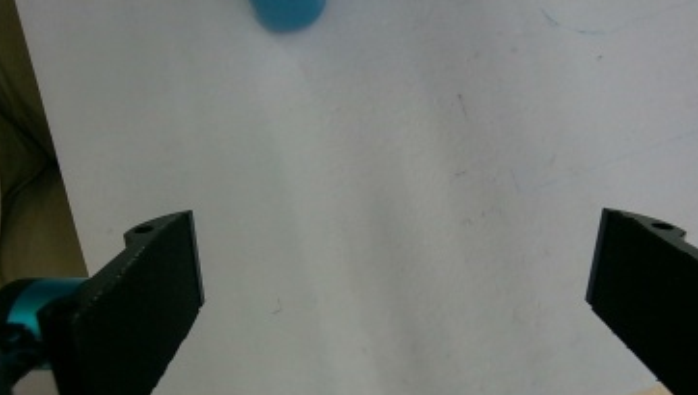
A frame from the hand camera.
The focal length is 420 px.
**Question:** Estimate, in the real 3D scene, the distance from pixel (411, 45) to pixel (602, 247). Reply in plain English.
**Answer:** The vector from pixel (411, 45) to pixel (602, 247) has a length of 18.3 cm.

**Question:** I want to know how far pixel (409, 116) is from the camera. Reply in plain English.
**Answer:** The camera sees pixel (409, 116) at a depth of 24.2 cm.

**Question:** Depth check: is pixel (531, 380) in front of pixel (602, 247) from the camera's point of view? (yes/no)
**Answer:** no

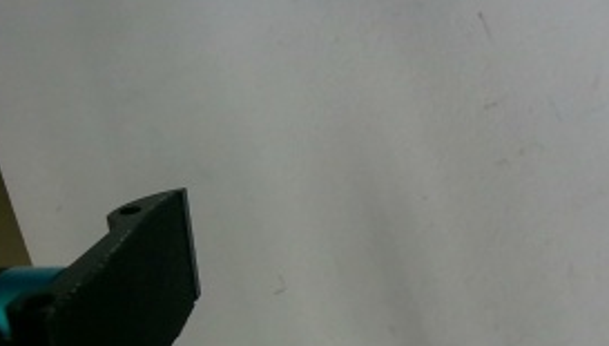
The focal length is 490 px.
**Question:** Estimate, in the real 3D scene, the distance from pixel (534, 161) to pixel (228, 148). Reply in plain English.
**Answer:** The vector from pixel (534, 161) to pixel (228, 148) has a length of 14.3 cm.

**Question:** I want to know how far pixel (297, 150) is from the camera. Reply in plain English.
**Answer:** The camera sees pixel (297, 150) at a depth of 22.9 cm.

